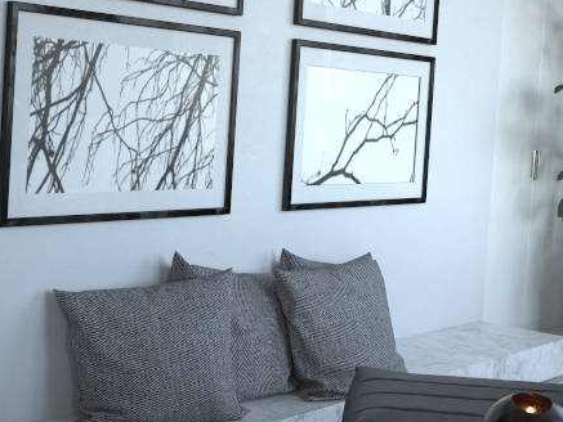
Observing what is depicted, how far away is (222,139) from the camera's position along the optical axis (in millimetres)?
3216

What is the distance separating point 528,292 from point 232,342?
2.32 metres

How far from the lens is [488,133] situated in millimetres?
4416

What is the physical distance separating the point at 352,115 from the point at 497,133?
1.21 meters

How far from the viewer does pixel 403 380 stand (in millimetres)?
2521

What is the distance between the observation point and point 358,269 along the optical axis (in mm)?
3437

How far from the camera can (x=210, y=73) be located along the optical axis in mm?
3149

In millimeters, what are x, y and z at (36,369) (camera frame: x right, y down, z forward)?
(-592, 383, 2817)

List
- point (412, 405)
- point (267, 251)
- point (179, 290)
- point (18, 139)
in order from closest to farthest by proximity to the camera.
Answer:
point (412, 405) → point (18, 139) → point (179, 290) → point (267, 251)

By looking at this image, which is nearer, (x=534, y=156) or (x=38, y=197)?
(x=38, y=197)

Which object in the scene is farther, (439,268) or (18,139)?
(439,268)

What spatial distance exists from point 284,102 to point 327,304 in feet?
2.09

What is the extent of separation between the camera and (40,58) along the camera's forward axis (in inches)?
106

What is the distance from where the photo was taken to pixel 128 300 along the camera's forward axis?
2.86 meters

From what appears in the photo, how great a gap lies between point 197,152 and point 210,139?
2.4 inches

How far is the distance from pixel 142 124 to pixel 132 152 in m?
0.08

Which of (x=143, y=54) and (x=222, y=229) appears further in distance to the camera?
(x=222, y=229)

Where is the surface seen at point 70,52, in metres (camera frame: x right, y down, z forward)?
(-0.51, -0.39, 2.76)

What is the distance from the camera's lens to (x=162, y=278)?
3.12 meters

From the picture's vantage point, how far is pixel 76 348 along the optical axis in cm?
281

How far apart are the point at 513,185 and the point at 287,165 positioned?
1689 mm

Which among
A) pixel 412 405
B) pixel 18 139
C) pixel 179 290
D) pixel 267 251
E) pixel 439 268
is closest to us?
pixel 412 405

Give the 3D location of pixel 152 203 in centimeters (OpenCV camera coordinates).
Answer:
(-34, -2, 303)
